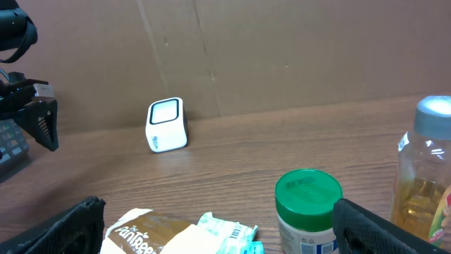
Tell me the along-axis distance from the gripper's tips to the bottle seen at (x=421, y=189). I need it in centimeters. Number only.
8.2
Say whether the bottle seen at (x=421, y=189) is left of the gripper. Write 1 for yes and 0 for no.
0
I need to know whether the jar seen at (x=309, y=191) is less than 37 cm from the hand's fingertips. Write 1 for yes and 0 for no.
1
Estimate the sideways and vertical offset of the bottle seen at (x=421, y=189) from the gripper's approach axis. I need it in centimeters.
16.8 to the right, 5.7 down
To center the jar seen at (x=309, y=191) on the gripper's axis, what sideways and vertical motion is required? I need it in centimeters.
8.4 to the right, 8.2 down
